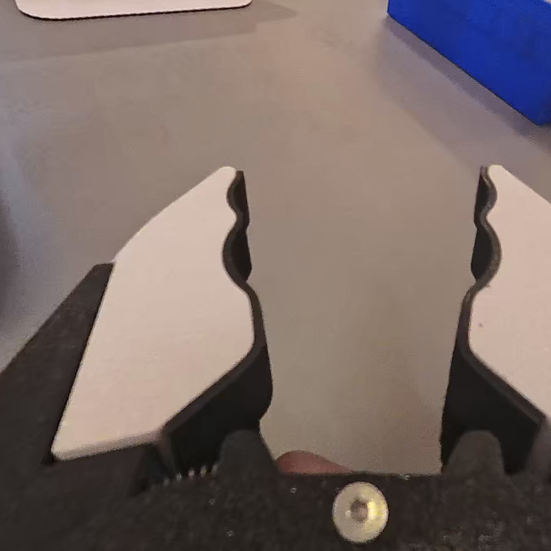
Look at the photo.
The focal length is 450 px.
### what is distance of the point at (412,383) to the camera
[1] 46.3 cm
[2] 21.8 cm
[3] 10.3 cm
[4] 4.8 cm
[2]

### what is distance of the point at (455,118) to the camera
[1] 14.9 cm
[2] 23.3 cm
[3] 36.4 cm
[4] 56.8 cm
[3]

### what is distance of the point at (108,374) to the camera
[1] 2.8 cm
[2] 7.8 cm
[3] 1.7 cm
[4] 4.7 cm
[2]

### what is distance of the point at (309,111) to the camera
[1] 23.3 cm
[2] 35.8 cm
[2]

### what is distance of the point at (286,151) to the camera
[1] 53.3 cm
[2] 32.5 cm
[2]

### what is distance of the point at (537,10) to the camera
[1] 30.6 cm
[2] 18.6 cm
[1]

